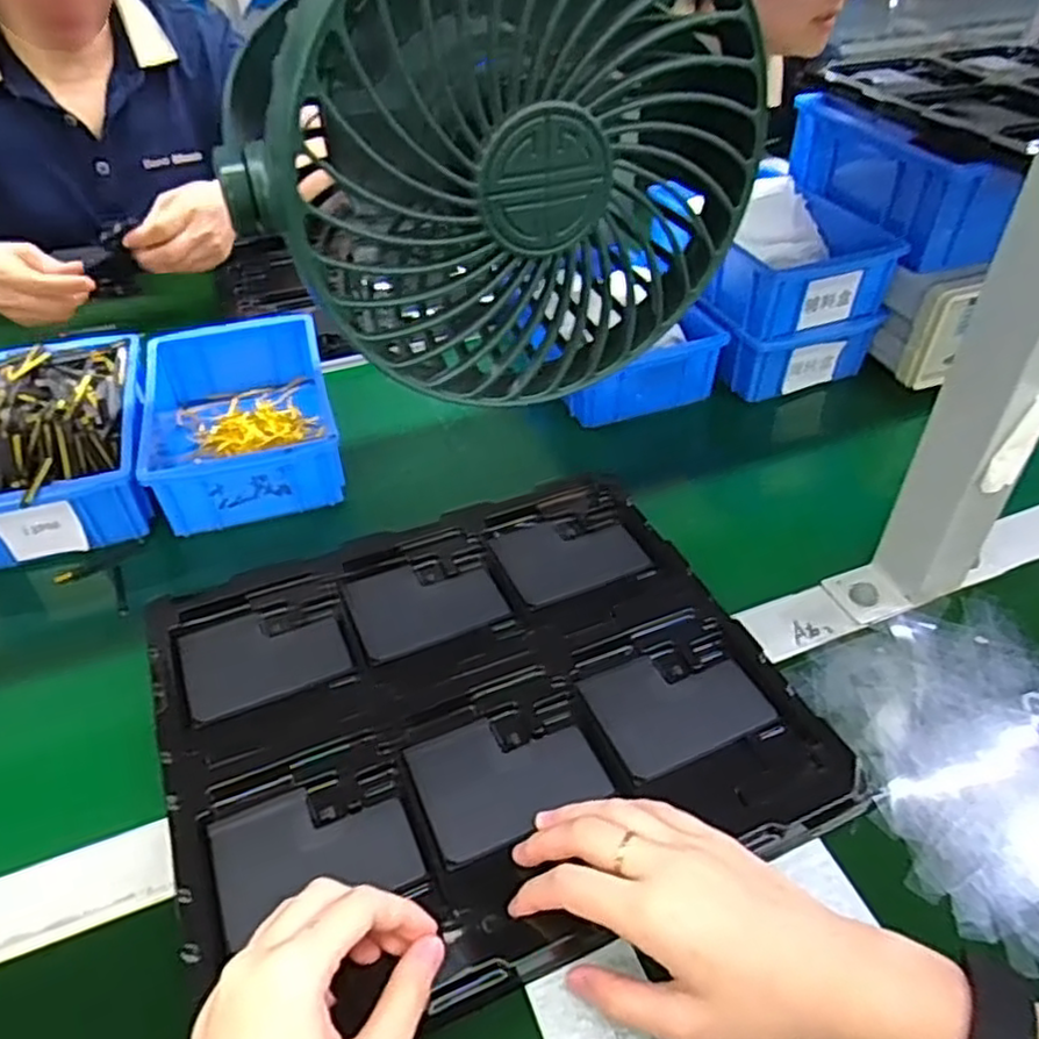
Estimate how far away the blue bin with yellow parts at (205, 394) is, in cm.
61.3
